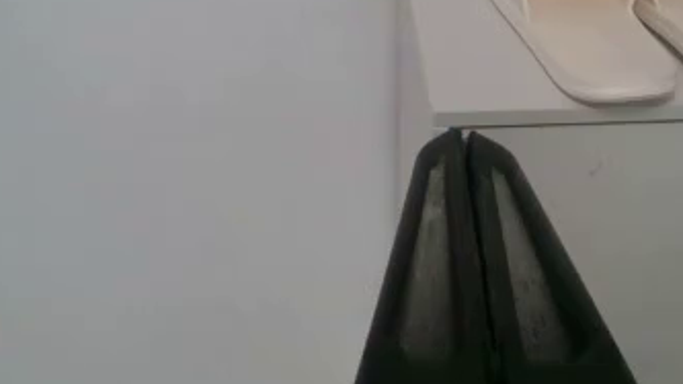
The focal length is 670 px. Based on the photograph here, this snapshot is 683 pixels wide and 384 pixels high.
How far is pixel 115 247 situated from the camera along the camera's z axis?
2.841ft

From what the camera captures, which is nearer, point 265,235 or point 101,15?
point 101,15

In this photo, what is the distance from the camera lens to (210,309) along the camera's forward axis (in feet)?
3.09

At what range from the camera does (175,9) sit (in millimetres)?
681

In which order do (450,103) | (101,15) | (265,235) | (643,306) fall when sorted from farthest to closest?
1. (265,235)
2. (101,15)
3. (643,306)
4. (450,103)

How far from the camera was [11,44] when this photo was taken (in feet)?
2.30

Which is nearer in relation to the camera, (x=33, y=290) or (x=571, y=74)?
(x=571, y=74)

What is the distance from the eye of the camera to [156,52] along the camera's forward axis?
70.8 cm

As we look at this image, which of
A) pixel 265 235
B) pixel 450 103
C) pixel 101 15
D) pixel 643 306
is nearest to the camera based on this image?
pixel 450 103

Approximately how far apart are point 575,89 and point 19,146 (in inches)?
24.84

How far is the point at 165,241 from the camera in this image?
86.3cm

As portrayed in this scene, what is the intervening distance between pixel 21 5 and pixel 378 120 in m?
0.38

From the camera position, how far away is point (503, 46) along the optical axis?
0.44 m

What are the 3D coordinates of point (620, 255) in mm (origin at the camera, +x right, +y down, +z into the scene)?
(199, 46, 461)

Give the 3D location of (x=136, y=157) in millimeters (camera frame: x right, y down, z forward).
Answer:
(-232, -40, 785)

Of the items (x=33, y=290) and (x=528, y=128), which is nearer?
(x=528, y=128)

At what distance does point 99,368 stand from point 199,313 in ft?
0.64

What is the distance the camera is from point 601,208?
1.415 feet

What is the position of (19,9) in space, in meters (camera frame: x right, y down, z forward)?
(-0.313, -0.179, 0.680)

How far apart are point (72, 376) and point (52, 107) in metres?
0.46

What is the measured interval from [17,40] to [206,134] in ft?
0.68

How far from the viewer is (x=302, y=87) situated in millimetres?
733

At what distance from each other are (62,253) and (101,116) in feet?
0.71
